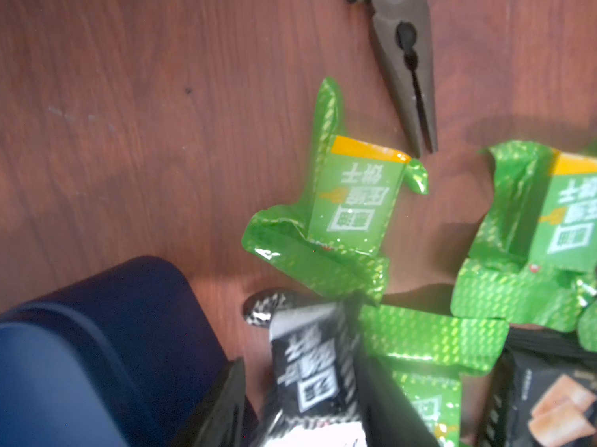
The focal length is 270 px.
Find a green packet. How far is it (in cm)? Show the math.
Location: (527, 277)
Endpoints: (524, 323), (566, 152)
Apparent size = sqrt((566 - 524)^2 + (323 - 152)^2) = 176 px
Actual size ≈ 7.2 cm
Depth = focal length * actual size / apparent size = 270 * 7.2 / 176 = 11.0 cm
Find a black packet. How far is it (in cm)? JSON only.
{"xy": [545, 359], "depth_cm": 12.3}
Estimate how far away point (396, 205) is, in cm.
12.5
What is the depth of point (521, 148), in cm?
11.4
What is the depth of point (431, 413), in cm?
12.1
